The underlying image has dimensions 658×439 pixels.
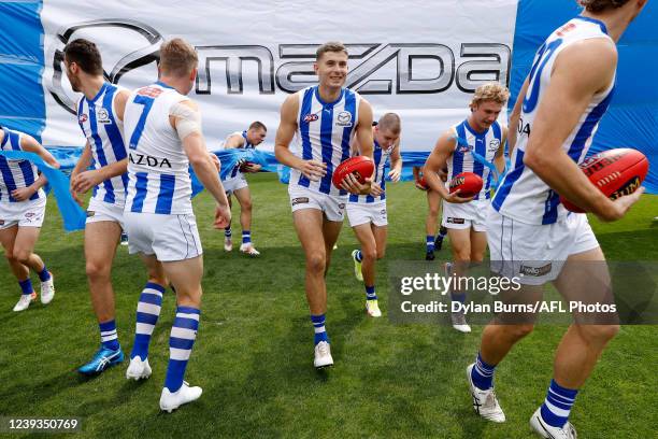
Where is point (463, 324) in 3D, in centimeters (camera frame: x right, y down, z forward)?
(130, 101, 396)

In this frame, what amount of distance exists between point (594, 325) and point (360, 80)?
575 centimetres

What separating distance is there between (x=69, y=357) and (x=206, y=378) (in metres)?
1.27

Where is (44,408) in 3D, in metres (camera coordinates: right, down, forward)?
(-1.90, 1.26, 2.76)

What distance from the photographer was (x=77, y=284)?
520cm

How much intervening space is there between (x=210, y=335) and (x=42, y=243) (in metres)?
5.05

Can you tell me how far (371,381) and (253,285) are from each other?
248 centimetres

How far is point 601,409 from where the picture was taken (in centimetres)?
271

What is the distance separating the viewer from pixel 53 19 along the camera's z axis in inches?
255

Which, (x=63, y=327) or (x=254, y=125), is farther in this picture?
(x=254, y=125)

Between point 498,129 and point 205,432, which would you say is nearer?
point 205,432

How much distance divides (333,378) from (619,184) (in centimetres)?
224

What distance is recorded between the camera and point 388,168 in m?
5.69

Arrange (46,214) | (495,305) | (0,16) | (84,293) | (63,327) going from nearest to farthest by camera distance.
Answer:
(495,305) < (63,327) < (84,293) < (0,16) < (46,214)

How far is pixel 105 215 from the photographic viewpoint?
3.14 metres

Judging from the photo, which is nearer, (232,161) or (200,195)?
(232,161)

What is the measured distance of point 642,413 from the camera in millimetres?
2662

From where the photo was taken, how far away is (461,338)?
3.78 m

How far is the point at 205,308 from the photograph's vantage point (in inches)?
175

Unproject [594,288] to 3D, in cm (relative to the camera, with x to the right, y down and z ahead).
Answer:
(131, 34, 204)

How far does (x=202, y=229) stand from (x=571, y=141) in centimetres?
722

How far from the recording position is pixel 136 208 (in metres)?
2.61

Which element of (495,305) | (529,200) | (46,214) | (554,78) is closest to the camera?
(554,78)
